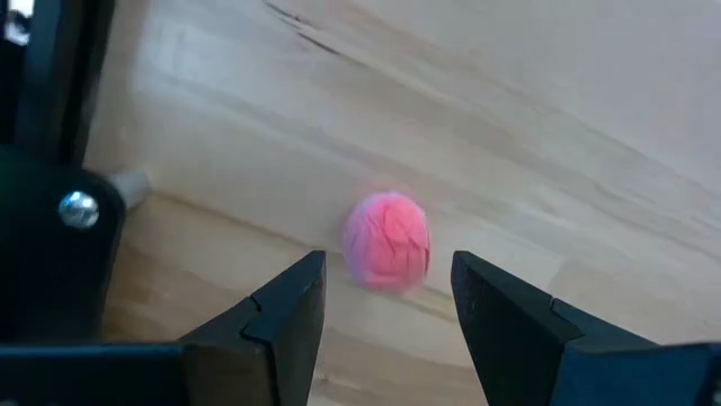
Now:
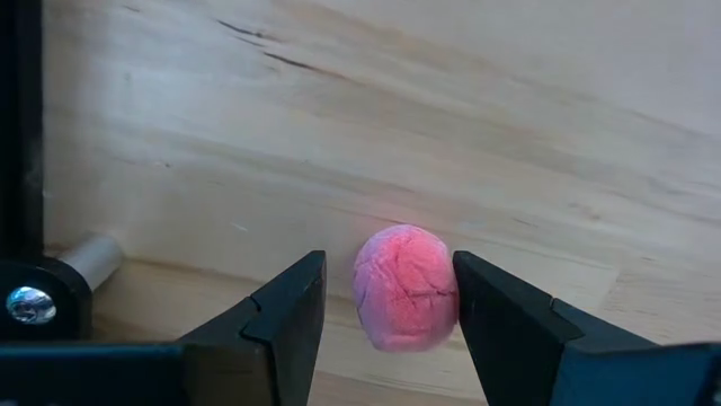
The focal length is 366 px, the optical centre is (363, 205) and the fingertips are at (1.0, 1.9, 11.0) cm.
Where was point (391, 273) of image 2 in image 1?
[379, 225]
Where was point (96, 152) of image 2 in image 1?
[142, 96]
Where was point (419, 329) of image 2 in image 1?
[396, 272]
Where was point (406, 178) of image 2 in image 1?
[399, 154]
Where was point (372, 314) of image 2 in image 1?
[358, 256]
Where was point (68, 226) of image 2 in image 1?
[105, 156]
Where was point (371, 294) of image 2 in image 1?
[359, 241]
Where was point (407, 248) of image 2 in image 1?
[393, 210]
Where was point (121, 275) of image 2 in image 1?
[145, 206]
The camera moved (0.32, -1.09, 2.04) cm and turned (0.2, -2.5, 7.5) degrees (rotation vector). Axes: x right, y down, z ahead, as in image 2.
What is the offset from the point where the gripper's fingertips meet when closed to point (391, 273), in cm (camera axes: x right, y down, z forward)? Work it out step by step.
Same point in image 1: (379, 225)
Lens distortion: small
With the camera's turn undone = (379, 225) rotated by (-0.2, 2.5, -7.5) degrees = (398, 223)
Parallax in y = 223 - 273 = -50 px
Pixels from centre = 223 - 205 = 18 px
Depth = (focal length * move down - pixels from centre * move ahead) / parallax = (366 * (-1.09) - 18 * 2.04) / (-50) = (-398.94 - 36.72) / (-50) = -435.66 / (-50) = 8.7 cm
Right of the camera = (x - centre x) * depth / focal length = (391 - 363) * 8.7 / 366 = 0.7 cm
Down from the camera = (y - centre y) * depth / focal length = (273 - 205) * 8.7 / 366 = 1.6 cm
From the fingertips = (right, down, depth) - fingertips = (0.7, 1.6, 8.7) - (1.0, 1.9, 11.0) = (-0.3, -0.3, -2.3) cm
Would closing now pinch that exact spot? maybe
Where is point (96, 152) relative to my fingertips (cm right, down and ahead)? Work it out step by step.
Same point in image 1: (142, 96)
Lens distortion: small
With the camera's turn undone = (142, 96) rotated by (-0.2, 2.5, -7.5) degrees = (152, 128)
Parallax in x = 152 - 96 = 56 px
Pixels from centre = 152 - 363 = -211 px
Depth = (focal length * move right - pixels from centre * move ahead) / parallax = (366 * 0.32 - (-211) * 2.04) / 56 = (117.12 - (-430.44)) / 56 = 547.56 / 56 = 9.8 cm
Right of the camera = (x - centre x) * depth / focal length = (96 - 363) * 9.8 / 366 = -7.1 cm
Down from the camera = (y - centre y) * depth / focal length = (152 - 205) * 9.8 / 366 = -1.4 cm
From the fingertips = (right, down, depth) - fingertips = (-7.1, -1.4, 9.8) - (1.0, 1.9, 11.0) = (-8.1, -3.3, -1.2) cm
Would closing now pinch that exact spot? no
